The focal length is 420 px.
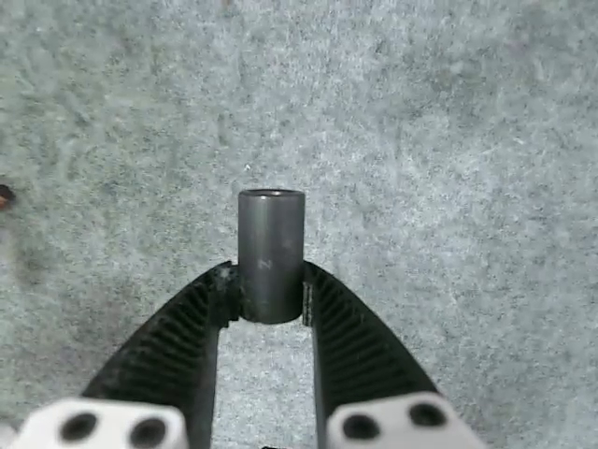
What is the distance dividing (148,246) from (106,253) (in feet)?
0.072

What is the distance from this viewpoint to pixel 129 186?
0.195m

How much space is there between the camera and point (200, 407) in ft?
0.278

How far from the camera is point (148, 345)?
0.308 feet

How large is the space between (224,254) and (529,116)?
149 mm

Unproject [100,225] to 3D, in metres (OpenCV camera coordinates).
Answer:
(-0.094, 0.004, 0.206)

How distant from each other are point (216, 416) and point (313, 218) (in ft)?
0.487

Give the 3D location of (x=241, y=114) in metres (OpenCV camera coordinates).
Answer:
(-0.022, -0.043, 0.177)

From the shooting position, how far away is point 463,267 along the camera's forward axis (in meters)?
0.211

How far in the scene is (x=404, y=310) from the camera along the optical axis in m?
0.224

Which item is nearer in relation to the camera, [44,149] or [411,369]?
[411,369]

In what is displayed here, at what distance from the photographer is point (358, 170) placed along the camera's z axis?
18.9 centimetres

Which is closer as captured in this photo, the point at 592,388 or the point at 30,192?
the point at 30,192

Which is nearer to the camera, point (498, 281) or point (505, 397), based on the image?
point (498, 281)

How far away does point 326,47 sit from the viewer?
16.5cm

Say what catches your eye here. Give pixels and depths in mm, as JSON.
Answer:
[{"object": "dark sleeve", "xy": [271, 239], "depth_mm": 118}]

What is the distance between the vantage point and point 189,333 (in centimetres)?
9.9

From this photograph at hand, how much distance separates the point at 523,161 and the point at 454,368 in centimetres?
12.0
